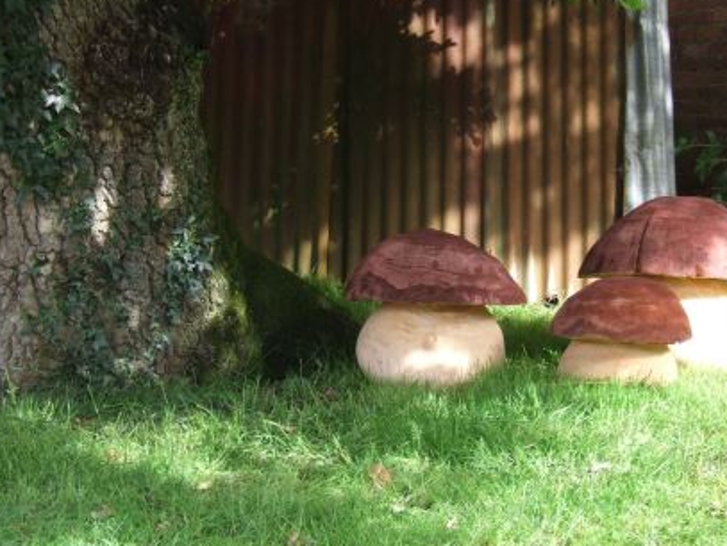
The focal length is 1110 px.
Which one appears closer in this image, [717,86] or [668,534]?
[668,534]

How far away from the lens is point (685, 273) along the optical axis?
5.61 m

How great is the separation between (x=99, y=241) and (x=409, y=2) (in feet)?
11.0

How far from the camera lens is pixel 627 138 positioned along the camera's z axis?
771cm

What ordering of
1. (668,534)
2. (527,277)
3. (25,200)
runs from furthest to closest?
1. (527,277)
2. (25,200)
3. (668,534)

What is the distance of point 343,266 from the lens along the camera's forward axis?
8.00 metres

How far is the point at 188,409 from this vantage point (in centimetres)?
513

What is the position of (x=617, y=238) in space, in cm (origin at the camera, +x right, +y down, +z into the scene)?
(137, -19, 593)

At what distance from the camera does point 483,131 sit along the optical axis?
25.4ft

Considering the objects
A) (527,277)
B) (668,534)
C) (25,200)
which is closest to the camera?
(668,534)

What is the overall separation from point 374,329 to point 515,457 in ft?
4.74

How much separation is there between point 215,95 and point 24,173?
3068mm

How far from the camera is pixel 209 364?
5.71 meters

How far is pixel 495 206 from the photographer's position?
7.74m

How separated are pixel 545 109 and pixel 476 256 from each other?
251cm

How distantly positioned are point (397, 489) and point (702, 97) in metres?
6.24

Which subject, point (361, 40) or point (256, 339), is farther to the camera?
point (361, 40)

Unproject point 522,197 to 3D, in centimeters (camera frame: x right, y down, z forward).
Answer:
(112, -53, 777)

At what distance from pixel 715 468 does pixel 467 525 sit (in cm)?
114

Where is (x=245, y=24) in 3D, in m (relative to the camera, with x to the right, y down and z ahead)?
(-0.83, -1.77, 8.01)

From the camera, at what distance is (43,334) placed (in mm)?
5315

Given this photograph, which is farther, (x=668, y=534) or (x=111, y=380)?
(x=111, y=380)

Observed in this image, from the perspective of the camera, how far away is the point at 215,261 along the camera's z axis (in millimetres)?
5790
